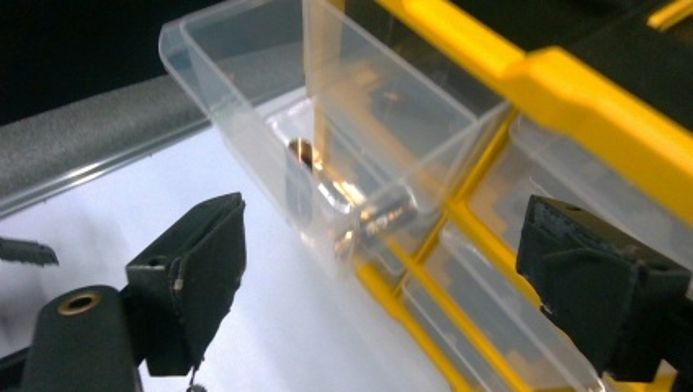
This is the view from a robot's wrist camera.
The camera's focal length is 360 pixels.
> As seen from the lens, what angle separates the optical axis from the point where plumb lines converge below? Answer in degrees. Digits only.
32
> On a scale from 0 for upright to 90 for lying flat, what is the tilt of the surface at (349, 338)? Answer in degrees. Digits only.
90
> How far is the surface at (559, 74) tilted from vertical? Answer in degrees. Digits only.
78
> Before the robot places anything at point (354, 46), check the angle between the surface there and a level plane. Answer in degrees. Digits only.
86
